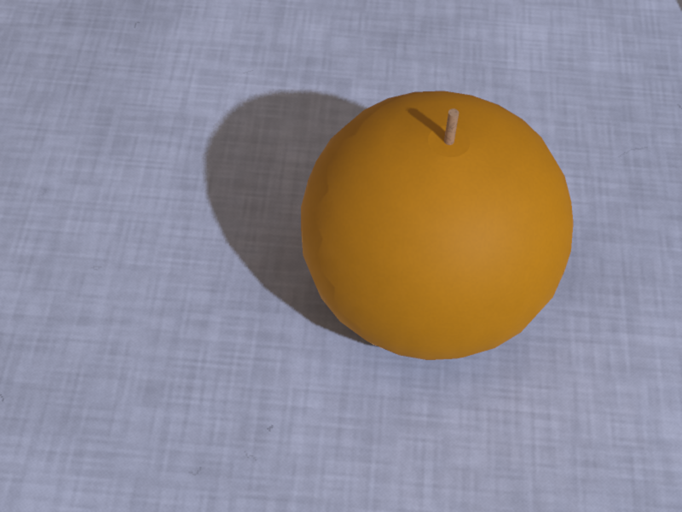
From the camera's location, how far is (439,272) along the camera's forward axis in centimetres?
28.0

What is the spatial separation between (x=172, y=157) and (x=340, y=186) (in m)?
0.096

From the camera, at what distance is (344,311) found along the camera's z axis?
299 millimetres

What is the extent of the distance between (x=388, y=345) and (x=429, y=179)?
0.047 meters

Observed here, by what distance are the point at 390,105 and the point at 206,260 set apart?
0.080 meters

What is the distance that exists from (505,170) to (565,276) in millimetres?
73

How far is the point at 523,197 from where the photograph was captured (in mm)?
284

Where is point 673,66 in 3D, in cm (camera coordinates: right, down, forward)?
(11.5, -6.5, 40.2)

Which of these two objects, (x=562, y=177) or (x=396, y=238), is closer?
(x=396, y=238)

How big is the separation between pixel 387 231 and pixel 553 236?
0.141 feet

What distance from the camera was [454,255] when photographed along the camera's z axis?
0.915ft

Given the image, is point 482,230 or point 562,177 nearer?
point 482,230

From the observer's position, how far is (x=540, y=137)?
304mm

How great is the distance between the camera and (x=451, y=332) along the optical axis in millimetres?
290

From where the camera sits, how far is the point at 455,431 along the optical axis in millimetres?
315

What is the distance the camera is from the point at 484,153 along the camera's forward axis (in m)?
0.286

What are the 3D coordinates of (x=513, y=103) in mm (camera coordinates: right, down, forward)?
(58, -51, 388)

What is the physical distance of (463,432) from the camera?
314mm

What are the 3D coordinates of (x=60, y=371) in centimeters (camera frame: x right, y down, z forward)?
(-7.7, 3.2, 32.1)

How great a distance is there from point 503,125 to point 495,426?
8.2cm
